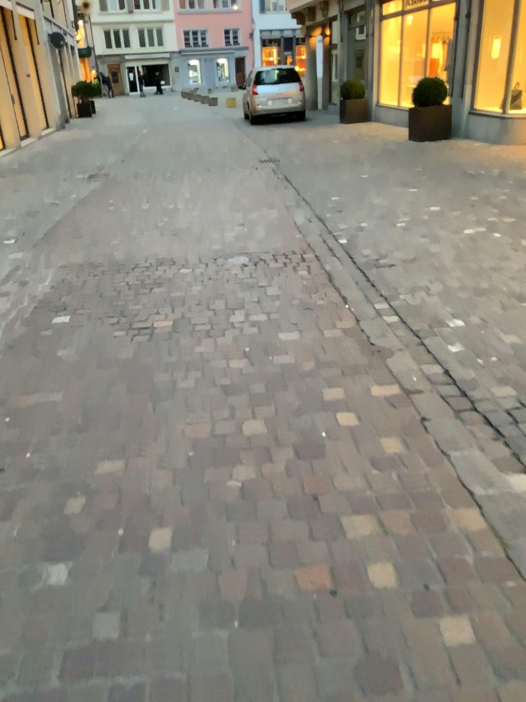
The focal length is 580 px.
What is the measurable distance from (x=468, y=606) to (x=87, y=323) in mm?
2684

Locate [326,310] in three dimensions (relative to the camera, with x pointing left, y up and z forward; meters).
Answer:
(-0.39, 0.20, 3.56)

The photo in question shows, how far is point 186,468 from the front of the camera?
2.14 metres

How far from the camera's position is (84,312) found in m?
3.71

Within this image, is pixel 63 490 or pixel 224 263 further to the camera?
pixel 224 263

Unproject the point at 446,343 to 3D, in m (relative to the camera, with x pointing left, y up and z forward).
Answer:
(-0.97, 0.00, 3.04)

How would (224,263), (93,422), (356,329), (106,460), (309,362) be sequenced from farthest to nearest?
(224,263)
(356,329)
(309,362)
(93,422)
(106,460)

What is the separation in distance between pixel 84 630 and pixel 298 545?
64 centimetres

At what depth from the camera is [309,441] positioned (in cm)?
227

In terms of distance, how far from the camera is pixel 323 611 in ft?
5.05

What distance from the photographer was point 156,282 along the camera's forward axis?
4.18 metres

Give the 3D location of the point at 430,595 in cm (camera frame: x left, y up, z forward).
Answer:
(-46, -68, 158)

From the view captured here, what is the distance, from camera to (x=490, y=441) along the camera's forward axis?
222 cm

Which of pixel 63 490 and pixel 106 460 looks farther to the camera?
pixel 106 460

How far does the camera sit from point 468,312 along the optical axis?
133 inches

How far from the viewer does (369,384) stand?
2.67 metres

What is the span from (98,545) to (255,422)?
829 millimetres

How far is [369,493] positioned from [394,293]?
2.04m

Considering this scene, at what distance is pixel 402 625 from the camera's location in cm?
149

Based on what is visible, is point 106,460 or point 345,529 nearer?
point 345,529

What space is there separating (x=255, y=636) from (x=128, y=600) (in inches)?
14.7

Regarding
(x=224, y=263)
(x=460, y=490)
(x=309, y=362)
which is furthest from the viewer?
(x=224, y=263)

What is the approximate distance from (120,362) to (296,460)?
4.08ft
